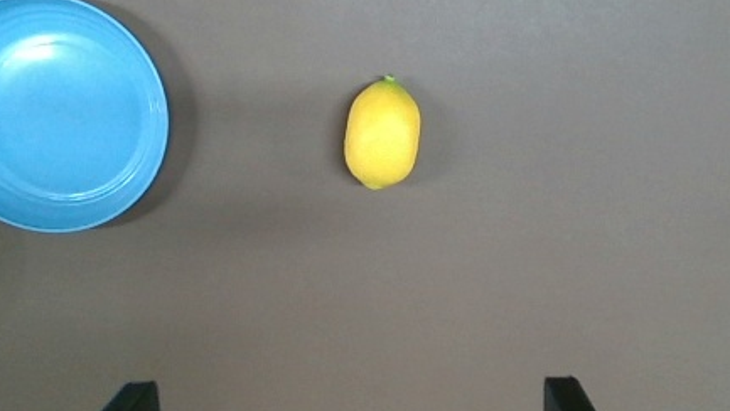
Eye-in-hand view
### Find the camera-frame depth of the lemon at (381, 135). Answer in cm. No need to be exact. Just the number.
52

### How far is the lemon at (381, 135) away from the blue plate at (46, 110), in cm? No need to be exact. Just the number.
29

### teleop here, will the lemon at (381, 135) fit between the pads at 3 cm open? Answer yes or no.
No

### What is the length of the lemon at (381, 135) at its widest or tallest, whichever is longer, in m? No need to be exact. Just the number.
0.09

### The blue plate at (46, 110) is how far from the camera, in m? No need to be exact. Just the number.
0.55

